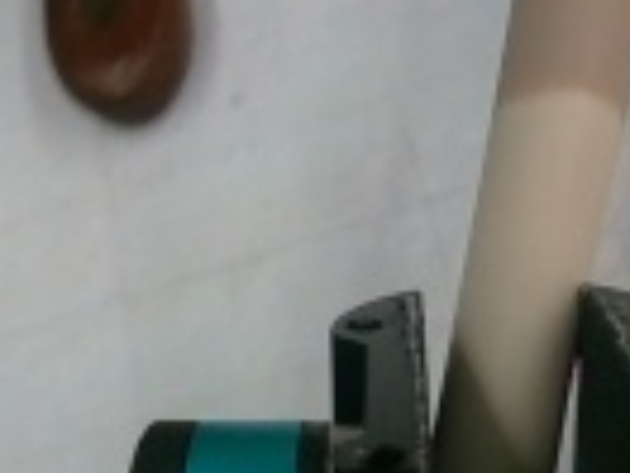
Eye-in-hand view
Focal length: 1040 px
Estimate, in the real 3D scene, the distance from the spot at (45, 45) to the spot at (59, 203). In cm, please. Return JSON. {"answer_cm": 3.3}
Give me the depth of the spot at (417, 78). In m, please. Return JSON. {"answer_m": 0.163}
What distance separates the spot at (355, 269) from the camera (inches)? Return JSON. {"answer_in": 5.9}
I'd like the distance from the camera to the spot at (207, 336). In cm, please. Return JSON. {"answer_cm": 15.2}
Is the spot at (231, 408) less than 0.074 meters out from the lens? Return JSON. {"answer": false}
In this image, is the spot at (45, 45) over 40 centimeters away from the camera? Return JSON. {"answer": false}
